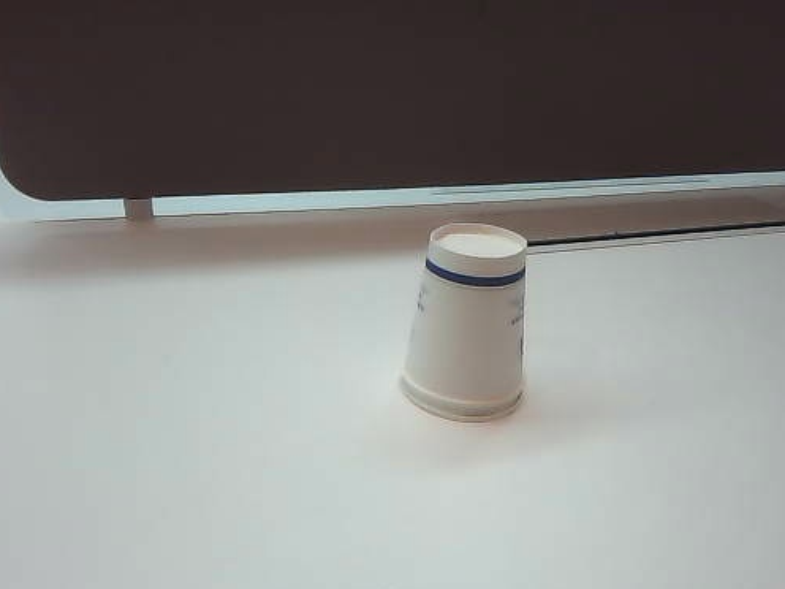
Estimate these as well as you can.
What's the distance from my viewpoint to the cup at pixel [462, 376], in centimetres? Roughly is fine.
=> about 40 cm
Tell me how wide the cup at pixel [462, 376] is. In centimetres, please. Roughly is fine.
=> about 6 cm
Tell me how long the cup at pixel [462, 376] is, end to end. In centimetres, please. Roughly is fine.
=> about 11 cm
